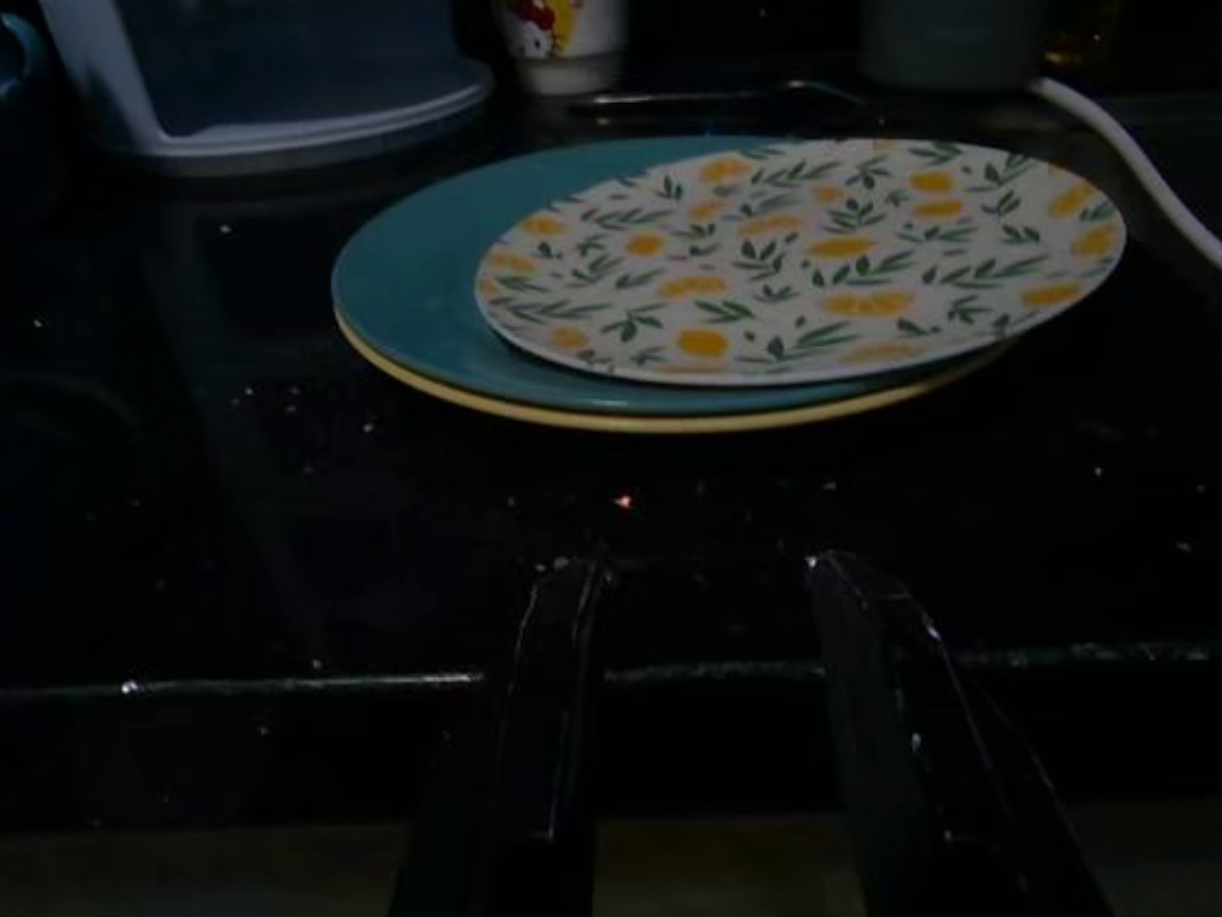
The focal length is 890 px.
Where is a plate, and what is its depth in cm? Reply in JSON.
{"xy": [804, 262], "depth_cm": 28.4}
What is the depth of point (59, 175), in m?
0.41
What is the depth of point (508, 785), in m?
0.07
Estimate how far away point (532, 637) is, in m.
0.09
